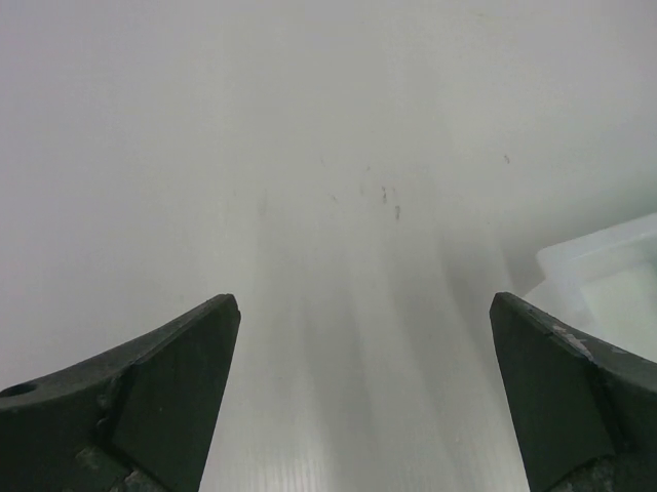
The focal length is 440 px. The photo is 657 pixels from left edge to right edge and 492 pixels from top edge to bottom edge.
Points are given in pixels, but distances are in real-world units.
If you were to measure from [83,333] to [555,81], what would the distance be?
0.37 m

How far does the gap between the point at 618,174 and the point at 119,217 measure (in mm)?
341

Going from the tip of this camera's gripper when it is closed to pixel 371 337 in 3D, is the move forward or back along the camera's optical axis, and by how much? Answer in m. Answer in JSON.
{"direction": "forward", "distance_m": 0.112}

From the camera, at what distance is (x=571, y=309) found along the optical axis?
19.1 cm

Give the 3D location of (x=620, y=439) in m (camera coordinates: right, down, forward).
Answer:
(0.049, 0.033, 0.069)

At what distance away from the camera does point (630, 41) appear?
34.0cm

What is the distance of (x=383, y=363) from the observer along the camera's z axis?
254 mm

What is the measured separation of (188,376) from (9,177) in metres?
0.28

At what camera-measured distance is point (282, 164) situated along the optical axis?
311 millimetres

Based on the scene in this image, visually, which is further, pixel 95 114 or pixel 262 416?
pixel 95 114

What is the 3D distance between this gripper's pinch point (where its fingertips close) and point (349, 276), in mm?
127

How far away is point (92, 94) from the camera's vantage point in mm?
343

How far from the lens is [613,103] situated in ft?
1.04

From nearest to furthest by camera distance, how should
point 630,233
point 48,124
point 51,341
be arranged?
point 630,233
point 51,341
point 48,124

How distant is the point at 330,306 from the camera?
10.61 inches

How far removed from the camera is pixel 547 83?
1.074 feet

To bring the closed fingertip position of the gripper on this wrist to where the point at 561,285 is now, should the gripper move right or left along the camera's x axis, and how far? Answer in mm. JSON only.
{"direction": "right", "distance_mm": 95}

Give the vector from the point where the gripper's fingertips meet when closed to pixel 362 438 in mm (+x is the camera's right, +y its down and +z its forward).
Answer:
(7, 86, 91)

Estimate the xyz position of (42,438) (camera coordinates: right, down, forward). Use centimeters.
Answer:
(-3.9, 2.6, 6.4)

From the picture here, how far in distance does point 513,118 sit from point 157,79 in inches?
10.58

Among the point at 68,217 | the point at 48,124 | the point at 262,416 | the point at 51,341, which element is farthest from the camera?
the point at 48,124

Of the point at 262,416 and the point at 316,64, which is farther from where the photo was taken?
the point at 316,64

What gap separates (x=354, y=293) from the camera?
0.891ft

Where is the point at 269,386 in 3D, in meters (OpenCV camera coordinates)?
(-0.033, 0.080, 0.254)

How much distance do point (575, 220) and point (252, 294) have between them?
8.50 inches

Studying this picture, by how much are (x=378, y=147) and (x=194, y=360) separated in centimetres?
23.2

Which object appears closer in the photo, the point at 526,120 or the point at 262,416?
the point at 262,416
